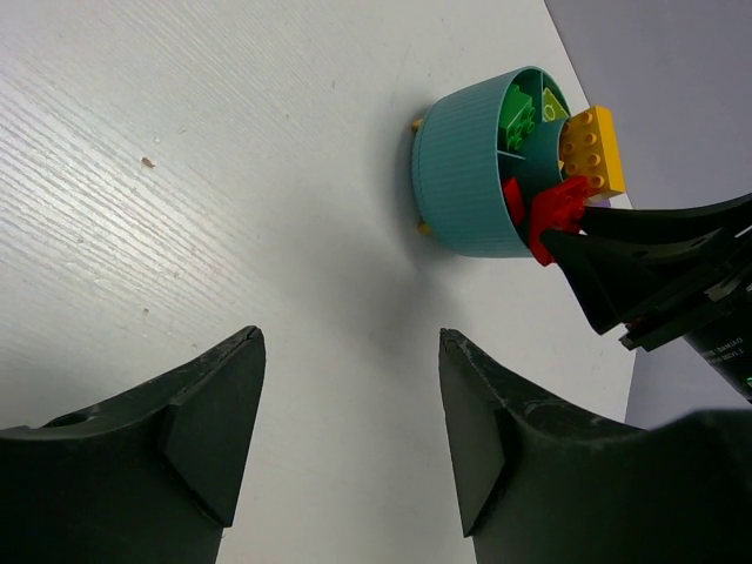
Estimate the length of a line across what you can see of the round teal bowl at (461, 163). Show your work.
True span ≈ 13.9 cm
Edge pixels: (458, 252), (504, 75)
Span in the image = sqrt((504 - 458)^2 + (252 - 75)^2) = 183 px
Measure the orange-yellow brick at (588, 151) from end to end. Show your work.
True span ≈ 6.4 cm
Edge pixels: (581, 113), (598, 198)
Span in the image = sqrt((598 - 581)^2 + (198 - 113)^2) = 87 px
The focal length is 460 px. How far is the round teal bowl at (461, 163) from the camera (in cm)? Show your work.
Depth = focal length * true span / span in the image = 460 * 13.9 / 183 = 34.9 cm
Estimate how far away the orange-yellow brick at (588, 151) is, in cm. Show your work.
Depth = focal length * true span / span in the image = 460 * 6.4 / 87 = 33.8 cm
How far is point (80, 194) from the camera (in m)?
0.225
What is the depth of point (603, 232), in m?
0.319
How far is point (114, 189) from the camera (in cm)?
23.5
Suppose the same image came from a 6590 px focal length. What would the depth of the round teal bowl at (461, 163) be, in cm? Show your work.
Depth = focal length * true span / span in the image = 6590 * 13.9 / 183 = 500.6 cm
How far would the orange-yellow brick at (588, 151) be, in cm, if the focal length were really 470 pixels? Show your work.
Depth = focal length * true span / span in the image = 470 * 6.4 / 87 = 34.6 cm
